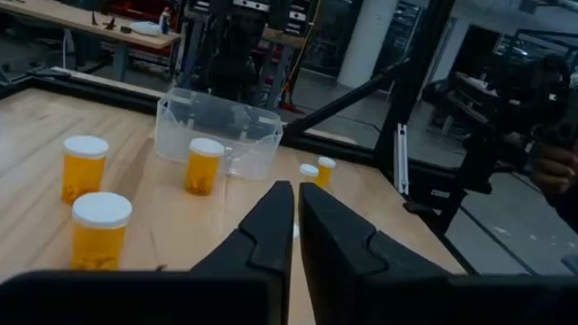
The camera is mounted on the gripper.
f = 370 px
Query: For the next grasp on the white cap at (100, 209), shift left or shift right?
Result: Left.
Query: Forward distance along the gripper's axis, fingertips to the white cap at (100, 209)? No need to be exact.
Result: Roughly 6 inches.
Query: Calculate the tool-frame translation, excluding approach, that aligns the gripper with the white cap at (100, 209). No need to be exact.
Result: 6 inches to the left and 4 inches down.
